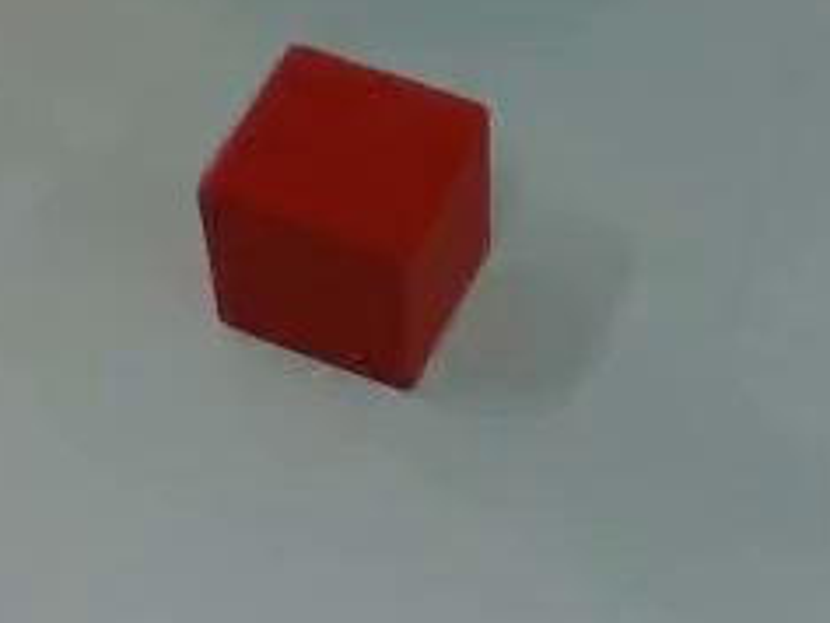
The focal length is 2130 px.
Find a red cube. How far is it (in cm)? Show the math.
Pixel: (348, 194)
Endpoints: (297, 347), (393, 77)
Span in pixels = √((393 - 297)² + (347 - 77)²) = 287 px
True span ≈ 6.4 cm
Depth = focal length × true span / span in pixels = 2130 × 6.4 / 287 = 47.5 cm
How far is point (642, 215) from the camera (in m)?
0.507
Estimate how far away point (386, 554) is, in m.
0.452
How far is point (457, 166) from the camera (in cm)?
45.1
